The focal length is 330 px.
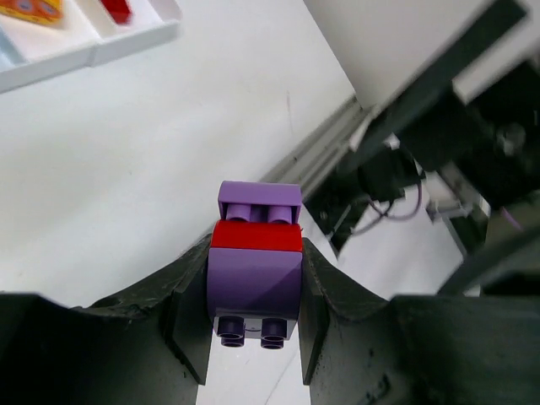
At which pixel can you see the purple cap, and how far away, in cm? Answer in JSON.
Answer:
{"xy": [260, 201], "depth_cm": 12.7}

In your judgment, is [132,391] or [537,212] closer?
[132,391]

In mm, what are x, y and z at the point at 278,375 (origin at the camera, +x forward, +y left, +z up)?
(440, -11, -226)

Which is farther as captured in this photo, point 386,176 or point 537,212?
point 386,176

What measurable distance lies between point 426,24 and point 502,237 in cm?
60.2

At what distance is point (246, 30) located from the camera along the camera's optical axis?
55.8cm

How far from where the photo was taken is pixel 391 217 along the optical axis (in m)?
0.70

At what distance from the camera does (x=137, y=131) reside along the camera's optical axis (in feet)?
1.28

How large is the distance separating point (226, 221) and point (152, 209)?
283 mm

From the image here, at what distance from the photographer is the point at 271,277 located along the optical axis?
0.367 feet

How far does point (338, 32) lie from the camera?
2.391ft

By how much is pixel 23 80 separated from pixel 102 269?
19.9cm

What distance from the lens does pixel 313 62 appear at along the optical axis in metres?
0.66

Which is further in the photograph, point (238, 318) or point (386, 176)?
point (386, 176)

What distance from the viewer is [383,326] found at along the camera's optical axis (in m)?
0.04

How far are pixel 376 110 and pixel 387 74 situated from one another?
3.23 inches

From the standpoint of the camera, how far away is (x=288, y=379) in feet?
1.48

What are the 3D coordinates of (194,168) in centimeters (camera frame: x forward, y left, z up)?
(43.1, 9.8, 4.8)
